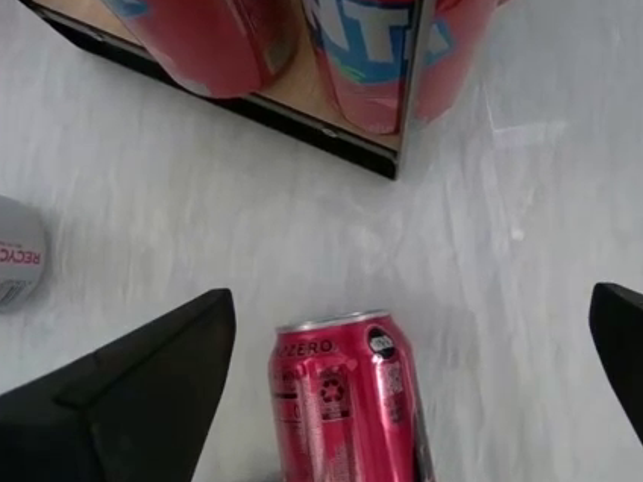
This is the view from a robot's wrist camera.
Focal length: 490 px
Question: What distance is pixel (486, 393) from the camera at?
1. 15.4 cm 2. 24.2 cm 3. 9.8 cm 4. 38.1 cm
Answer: 2. 24.2 cm

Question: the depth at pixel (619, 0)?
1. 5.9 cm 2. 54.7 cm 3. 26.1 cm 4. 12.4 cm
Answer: 3. 26.1 cm

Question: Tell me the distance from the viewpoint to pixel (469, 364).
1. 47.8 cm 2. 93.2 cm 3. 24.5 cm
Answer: 3. 24.5 cm

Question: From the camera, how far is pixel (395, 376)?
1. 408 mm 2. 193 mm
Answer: 2. 193 mm

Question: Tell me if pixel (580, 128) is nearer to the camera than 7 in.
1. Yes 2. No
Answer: 2. No

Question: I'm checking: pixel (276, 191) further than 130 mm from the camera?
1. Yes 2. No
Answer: 1. Yes

